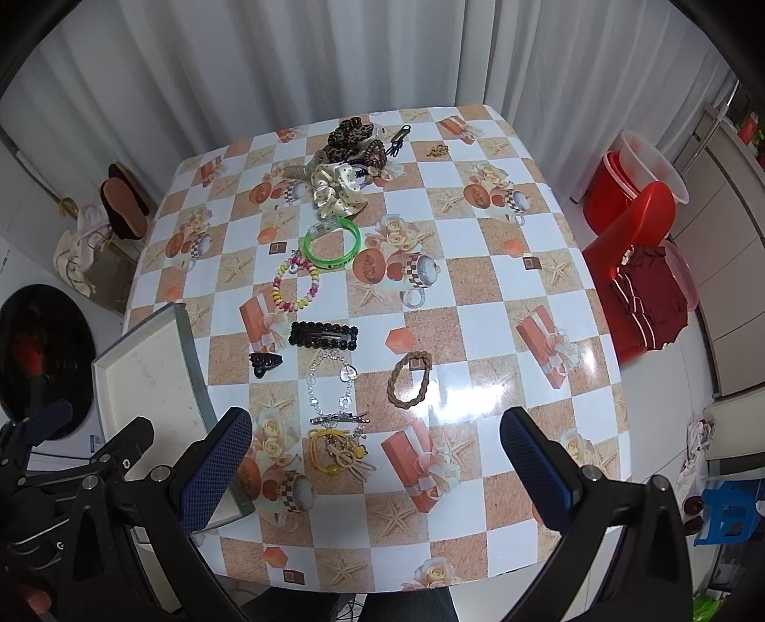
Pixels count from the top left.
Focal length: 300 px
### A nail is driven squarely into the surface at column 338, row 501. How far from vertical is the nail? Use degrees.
0

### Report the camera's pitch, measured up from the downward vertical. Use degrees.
23

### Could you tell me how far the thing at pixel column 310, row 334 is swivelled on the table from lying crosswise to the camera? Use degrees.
6

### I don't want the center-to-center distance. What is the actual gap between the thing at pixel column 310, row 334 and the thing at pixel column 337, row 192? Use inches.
5.8

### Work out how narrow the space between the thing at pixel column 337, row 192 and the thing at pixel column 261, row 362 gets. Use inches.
7.7

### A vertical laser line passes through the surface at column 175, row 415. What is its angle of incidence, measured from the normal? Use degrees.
3

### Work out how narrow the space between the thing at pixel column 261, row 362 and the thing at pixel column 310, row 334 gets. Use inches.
0.8

